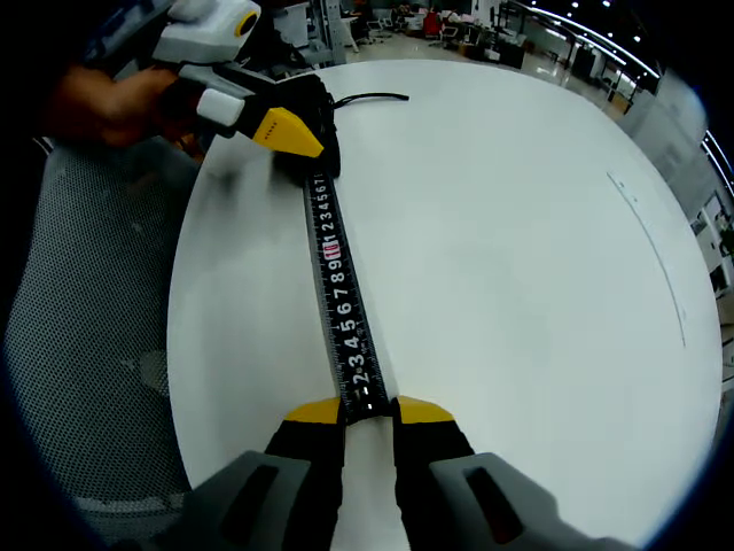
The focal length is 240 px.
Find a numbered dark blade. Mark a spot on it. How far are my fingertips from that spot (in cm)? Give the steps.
Where the fingertips would meet: pixel (379, 393), depth ≈ 12.5 cm
Numbered dark blade: pixel (350, 344), depth ≈ 12.4 cm
Ahead = object depth - fingertip depth = 12.4 - 12.5 = -0.1 cm
Right of the fingertips ≈ -1.5 cm
Down from the fingertips ≈ -2.9 cm
Distance = sqrt(ahead^2 + right^2 + down^2) = sqrt((-0.1)^2 + (-1.5)^2 + (-2.9)^2) = 3.3 cm
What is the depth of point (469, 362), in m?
0.133
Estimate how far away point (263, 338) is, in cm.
14.5
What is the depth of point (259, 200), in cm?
19.4
